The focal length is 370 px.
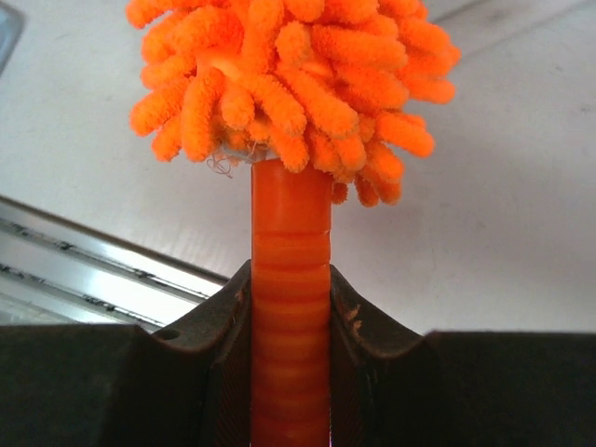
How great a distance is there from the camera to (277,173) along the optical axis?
4.15 inches

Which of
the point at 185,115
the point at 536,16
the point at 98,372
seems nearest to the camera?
the point at 98,372

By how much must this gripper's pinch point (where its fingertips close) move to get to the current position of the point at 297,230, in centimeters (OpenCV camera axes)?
(0.2, -1.6, -4.2)

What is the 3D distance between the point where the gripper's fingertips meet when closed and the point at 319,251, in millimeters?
41

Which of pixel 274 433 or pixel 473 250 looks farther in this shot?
pixel 473 250

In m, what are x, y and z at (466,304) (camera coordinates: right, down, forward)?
(0.116, 0.052, 0.251)

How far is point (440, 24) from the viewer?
0.232 m

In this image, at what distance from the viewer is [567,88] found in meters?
0.242

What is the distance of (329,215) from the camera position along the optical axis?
0.113m

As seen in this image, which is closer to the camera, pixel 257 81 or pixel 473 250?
pixel 257 81

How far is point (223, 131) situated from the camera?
0.315 ft

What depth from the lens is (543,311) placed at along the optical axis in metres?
0.250

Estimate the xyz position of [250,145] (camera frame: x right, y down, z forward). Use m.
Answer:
(-0.013, -0.022, 0.100)

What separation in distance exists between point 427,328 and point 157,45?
0.232 m

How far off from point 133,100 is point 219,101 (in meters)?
0.186

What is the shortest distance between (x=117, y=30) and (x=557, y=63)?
0.961 feet

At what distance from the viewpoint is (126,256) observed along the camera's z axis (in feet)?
0.828

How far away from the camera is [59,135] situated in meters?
0.248

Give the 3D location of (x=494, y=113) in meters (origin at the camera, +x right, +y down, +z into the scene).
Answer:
(0.132, -0.076, 0.244)

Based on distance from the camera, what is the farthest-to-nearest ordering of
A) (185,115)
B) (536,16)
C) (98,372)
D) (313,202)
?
1. (536,16)
2. (313,202)
3. (185,115)
4. (98,372)

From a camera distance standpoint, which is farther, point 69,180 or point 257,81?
point 69,180

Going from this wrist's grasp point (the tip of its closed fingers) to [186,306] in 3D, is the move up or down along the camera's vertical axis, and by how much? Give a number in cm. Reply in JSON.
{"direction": "down", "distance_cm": 3.7}

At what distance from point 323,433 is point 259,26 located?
113mm

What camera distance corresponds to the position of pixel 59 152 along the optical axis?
0.249 meters

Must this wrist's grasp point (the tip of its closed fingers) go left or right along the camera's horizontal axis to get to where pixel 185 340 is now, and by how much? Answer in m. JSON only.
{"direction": "left", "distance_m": 0.020}

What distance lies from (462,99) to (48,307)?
12.40 inches
